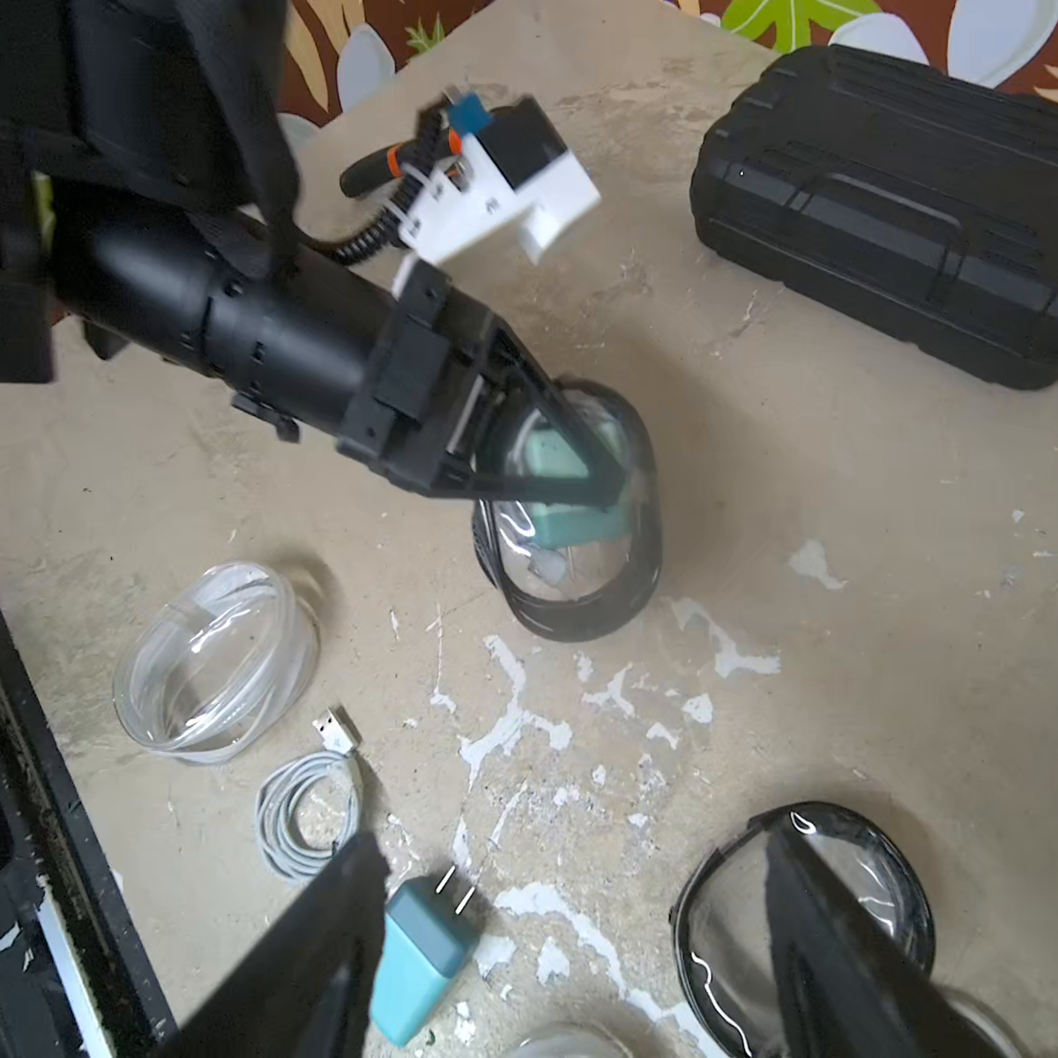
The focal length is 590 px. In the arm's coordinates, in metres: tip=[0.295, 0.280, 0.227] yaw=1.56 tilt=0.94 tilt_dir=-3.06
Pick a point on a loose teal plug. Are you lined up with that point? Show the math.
Loose teal plug: at (419, 957)
Spot straight below the gripper: (632, 859)
Gap right in the picture ≈ -0.093 m
Gap up in the picture ≈ -0.035 m
Picture right, in the arm's axes = (cos(yaw), sin(yaw)) = (cos(1.56), sin(1.56)) = (0.011, 1.000)
Picture up, in the arm's axes = (-sin(yaw), cos(yaw)) = (-1.000, 0.011)
Move = gap right × picture right + gap up × picture up = -0.093 × (0.011, 1.000) + (-0.035) × (-1.000, 0.011) = (0.034, -0.093) m
Target = tip + move = (0.295, 0.280) + (0.034, -0.093) = (0.329, 0.187) m
Length of the move = √(0.034² + (-0.093)²) = 0.099 m
Lined up (within 0.02 m)? 0.099 ≥ 0.02, so no
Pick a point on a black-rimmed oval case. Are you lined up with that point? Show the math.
Black-rimmed oval case: at (574, 541)
Spot straight below the gripper: (632, 859)
Gap right in the picture ≈ -0.015 m
Gap up in the picture ≈ 0.109 m
Picture right, in the arm's axes = (cos(yaw), sin(yaw)) = (cos(1.56), sin(1.56)) = (0.011, 1.000)
Picture up, in the arm's axes = (-sin(yaw), cos(yaw)) = (-1.000, 0.011)
Move = gap right × picture right + gap up × picture up = -0.015 × (0.011, 1.000) + 0.109 × (-1.000, 0.011) = (-0.109, -0.014) m
Target = tip + move = (0.295, 0.280) + (-0.109, -0.014) = (0.186, 0.266) m
Length of the move = √((-0.109)² + (-0.014)²) = 0.110 m
Lined up (within 0.02 m)? 0.110 ≥ 0.02, so no
